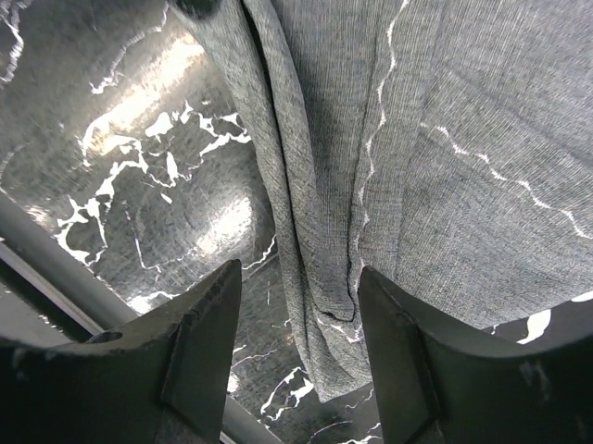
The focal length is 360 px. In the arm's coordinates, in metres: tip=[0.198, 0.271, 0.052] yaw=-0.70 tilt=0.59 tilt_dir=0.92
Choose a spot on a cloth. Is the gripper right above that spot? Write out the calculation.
Cloth: at (421, 129)
Going straight down, the gripper lands at: (298, 256)
Gap right in the image ≈ 0.057 m
Gap up in the image ≈ 0.056 m
Image right, in the arm's axes = (cos(yaw), sin(yaw)) = (cos(-0.70), sin(-0.70)) = (0.765, -0.644)
Image up, in the arm's axes = (-sin(yaw), cos(yaw)) = (0.644, 0.765)
Move = gap right * image right + gap up * image up = 0.057 * (0.765, -0.644) + 0.056 * (0.644, 0.765) = (0.080, 0.006) m
Goal = tip + move = (0.198, 0.271) + (0.080, 0.006) = (0.278, 0.277) m
Length of the move = sqrt(0.080^2 + 0.006^2) = 0.080 m
Lined up (within 0.02 m)? 0.080 >= 0.02, so no
